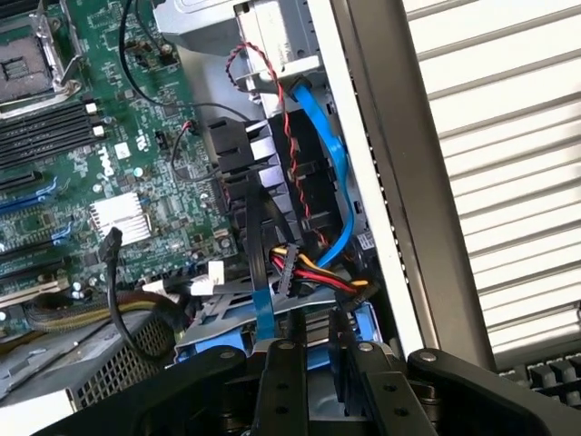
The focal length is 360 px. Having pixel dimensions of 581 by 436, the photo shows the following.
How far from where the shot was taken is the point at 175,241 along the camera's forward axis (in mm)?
337

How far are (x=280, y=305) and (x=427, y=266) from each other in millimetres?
90

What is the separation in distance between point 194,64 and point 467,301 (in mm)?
300

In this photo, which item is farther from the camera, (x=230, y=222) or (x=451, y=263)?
(x=230, y=222)

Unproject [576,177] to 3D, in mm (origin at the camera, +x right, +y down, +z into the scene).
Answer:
(289, -45, 356)

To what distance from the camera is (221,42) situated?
0.883 ft

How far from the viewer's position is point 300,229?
9.88 inches

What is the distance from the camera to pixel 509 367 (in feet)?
1.15

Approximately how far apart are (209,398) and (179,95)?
0.29m

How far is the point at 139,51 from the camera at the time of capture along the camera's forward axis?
0.32m

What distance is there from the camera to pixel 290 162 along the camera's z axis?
0.805 ft

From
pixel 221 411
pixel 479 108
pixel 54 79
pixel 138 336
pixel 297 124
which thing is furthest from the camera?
pixel 479 108

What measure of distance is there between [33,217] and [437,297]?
0.36m

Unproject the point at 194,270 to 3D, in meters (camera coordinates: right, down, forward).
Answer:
(-0.088, 0.045, 0.331)

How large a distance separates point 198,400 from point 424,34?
372 millimetres

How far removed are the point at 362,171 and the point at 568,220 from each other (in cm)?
30.7

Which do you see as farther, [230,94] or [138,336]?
[230,94]

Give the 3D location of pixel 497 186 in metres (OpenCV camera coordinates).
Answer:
(0.209, -0.036, 0.357)

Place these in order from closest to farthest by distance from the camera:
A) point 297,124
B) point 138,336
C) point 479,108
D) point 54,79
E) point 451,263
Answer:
1. point 451,263
2. point 297,124
3. point 138,336
4. point 54,79
5. point 479,108

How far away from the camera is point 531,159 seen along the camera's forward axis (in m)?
0.35

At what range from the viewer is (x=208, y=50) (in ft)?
0.91

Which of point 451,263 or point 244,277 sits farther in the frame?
point 244,277

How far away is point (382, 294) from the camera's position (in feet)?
0.64
